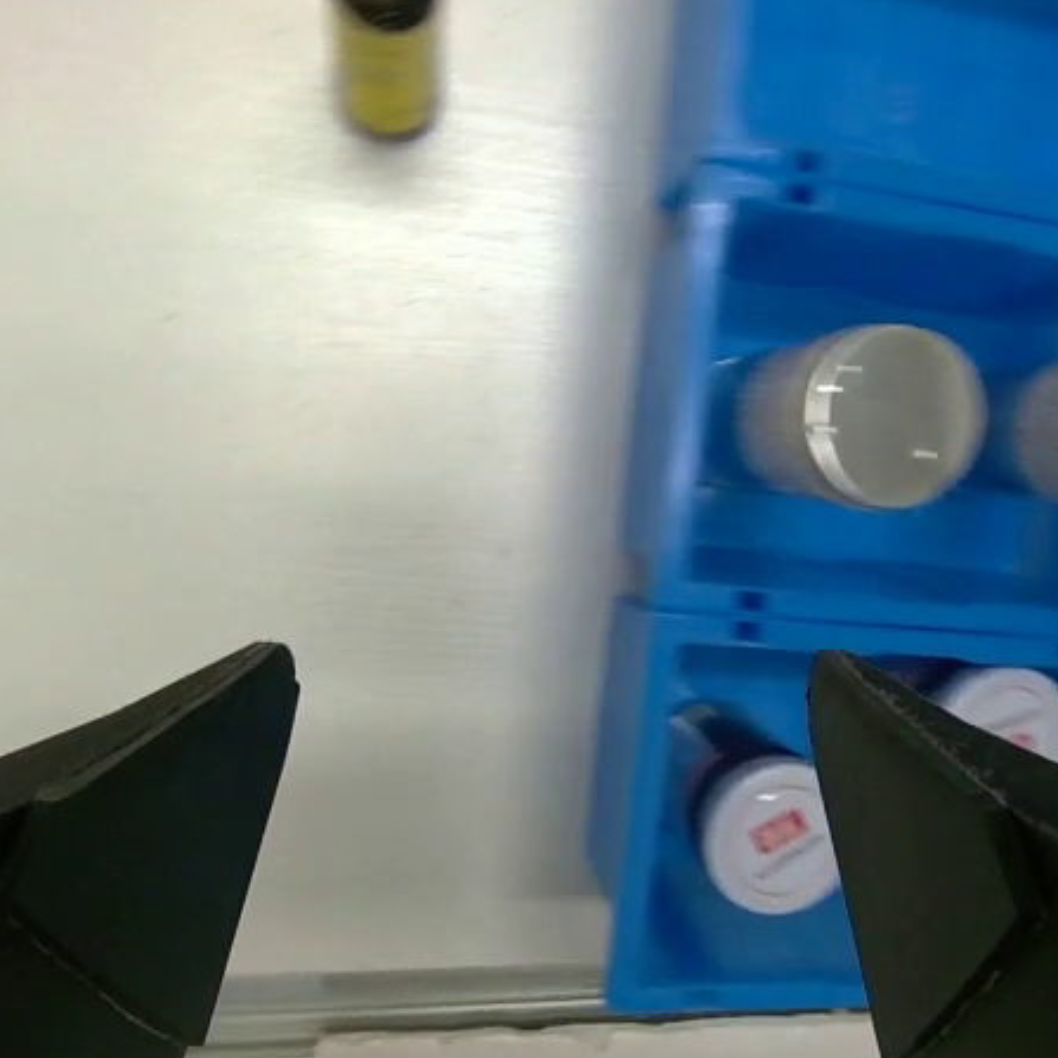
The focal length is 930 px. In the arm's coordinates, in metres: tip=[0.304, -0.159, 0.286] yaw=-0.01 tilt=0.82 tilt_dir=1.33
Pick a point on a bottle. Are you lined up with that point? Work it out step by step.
Bottle: pixel (386, 24)
Where the gripper would land if lowered vertically: (429, 544)
Offset right in the picture ≈ -0.020 m
Offset up in the picture ≈ 0.173 m
Picture right, in the arm's axes = (cos(yaw), sin(yaw)) = (cos(-0.01), sin(-0.01)) = (1.000, -0.010)
Picture up, in the arm's axes = (-sin(yaw), cos(yaw)) = (0.010, 1.000)
Move = offset right × picture right + offset up × picture up = -0.020 × (1.000, -0.010) + 0.173 × (0.010, 1.000) = (-0.018, 0.173) m
Target = tip + move = (0.304, -0.159) + (-0.018, 0.173) = (0.286, 0.014) m
Distance to move = √((-0.018)² + 0.173²) = 0.174 m
Lined up (within 0.02 m)? 0.174 ≥ 0.02, so no
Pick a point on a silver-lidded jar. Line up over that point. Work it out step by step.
Silver-lidded jar: pixel (867, 419)
Where the gripper would land if lowered vertically: (429, 544)
Offset right in the picture ≈ 0.123 m
Offset up in the picture ≈ 0.049 m
Picture right, in the arm's axes = (cos(yaw), sin(yaw)) = (cos(-0.01), sin(-0.01)) = (1.000, -0.010)
Picture up, in the arm's axes = (-sin(yaw), cos(yaw)) = (0.010, 1.000)
Move = offset right × picture right + offset up × picture up = 0.123 × (1.000, -0.010) + 0.049 × (0.010, 1.000) = (0.123, 0.048) m
Target = tip + move = (0.304, -0.159) + (0.123, 0.048) = (0.427, -0.111) m
Distance to move = √(0.123² + 0.048²) = 0.132 m
Lined up before moving (within 0.02 m)? 0.132 ≥ 0.02, so no
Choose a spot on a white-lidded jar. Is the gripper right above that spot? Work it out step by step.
White-lidded jar: pixel (1019, 707)
Where the gripper would land if lowered vertically: (429, 544)
Offset right in the picture ≈ 0.226 m
Offset up in the picture ≈ -0.061 m
Picture right, in the arm's axes = (cos(yaw), sin(yaw)) = (cos(-0.01), sin(-0.01)) = (1.000, -0.010)
Picture up, in the arm's axes = (-sin(yaw), cos(yaw)) = (0.010, 1.000)
Move = offset right × picture right + offset up × picture up = 0.226 × (1.000, -0.010) + (-0.061) × (0.010, 1.000) = (0.225, -0.063) m
Target = tip + move = (0.304, -0.159) + (0.225, -0.063) = (0.529, -0.222) m
Distance to move = √(0.225² + (-0.063)²) = 0.234 m
Lined up (within 0.02 m)? 0.234 ≥ 0.02, so no
